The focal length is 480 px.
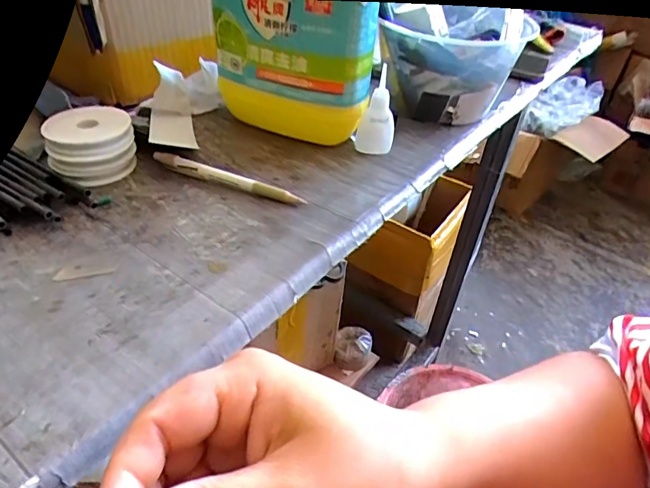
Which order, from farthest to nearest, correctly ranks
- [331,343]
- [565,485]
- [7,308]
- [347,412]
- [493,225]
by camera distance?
[493,225] > [331,343] > [7,308] > [565,485] > [347,412]

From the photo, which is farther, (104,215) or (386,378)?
(386,378)

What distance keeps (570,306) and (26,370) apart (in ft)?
5.131

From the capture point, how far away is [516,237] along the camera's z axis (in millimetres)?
1875

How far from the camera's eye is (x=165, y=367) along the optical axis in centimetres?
26.0

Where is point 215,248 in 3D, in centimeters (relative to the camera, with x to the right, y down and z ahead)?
(-7.6, 0.3, 33.6)

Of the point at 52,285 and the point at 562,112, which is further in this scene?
the point at 562,112

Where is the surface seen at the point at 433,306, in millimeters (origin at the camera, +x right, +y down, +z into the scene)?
(256, 148, 1146)

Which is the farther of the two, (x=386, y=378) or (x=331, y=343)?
(x=386, y=378)

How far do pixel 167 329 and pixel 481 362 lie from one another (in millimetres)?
1223

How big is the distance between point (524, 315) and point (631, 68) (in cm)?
170.8

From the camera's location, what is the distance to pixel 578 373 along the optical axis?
286mm

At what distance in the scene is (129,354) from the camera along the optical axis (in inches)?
10.40

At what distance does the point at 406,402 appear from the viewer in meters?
0.970

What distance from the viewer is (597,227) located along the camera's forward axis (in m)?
1.989

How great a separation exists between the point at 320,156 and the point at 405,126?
0.387 ft

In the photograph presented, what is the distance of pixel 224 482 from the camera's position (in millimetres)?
151

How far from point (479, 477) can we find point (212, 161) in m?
0.327

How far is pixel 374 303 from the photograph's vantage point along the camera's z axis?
1237 mm

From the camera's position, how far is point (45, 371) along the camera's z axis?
0.254 metres

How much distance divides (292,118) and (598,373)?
315 mm

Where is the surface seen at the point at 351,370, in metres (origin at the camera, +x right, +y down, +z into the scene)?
(0.059, 0.279, 1.066)

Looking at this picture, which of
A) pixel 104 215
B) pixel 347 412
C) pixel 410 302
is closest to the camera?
pixel 347 412
